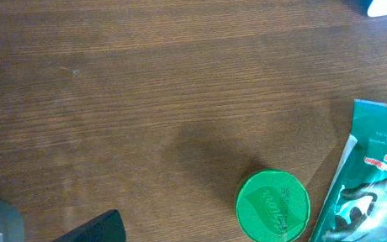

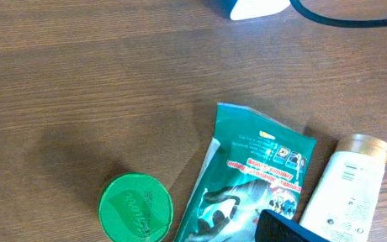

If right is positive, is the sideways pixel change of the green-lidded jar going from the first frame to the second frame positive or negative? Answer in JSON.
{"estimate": "negative"}
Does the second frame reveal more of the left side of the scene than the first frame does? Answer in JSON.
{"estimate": "no"}
